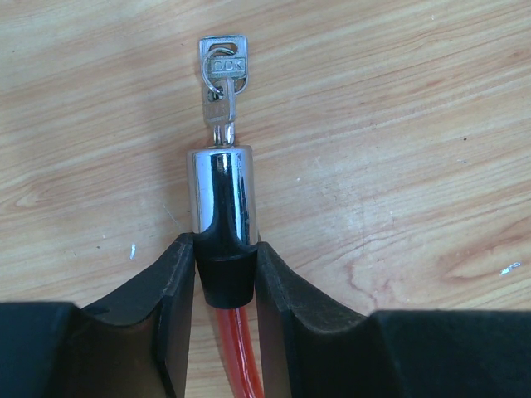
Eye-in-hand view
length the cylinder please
2.3 in

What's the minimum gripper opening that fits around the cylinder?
0.9 in

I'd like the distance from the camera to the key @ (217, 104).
5.4 in

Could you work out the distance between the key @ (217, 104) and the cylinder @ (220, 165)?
1.1 in

